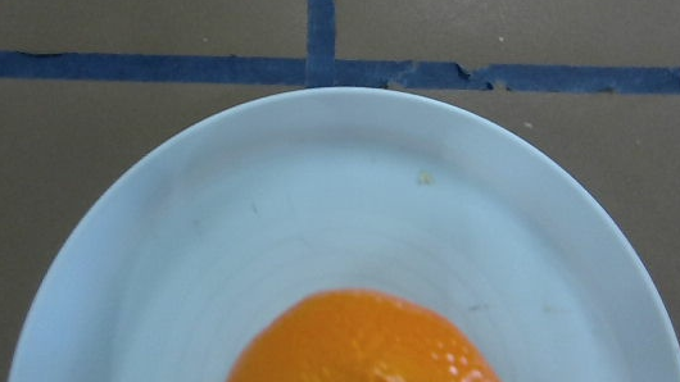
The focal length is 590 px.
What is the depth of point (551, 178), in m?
0.18
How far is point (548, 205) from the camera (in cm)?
18.5
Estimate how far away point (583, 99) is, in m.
0.20
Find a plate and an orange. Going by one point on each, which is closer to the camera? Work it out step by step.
Plate: pixel (280, 201), depth ≈ 19.0 cm
Orange: pixel (365, 362), depth ≈ 15.6 cm
Depths: 15.6 < 19.0
Closer: orange
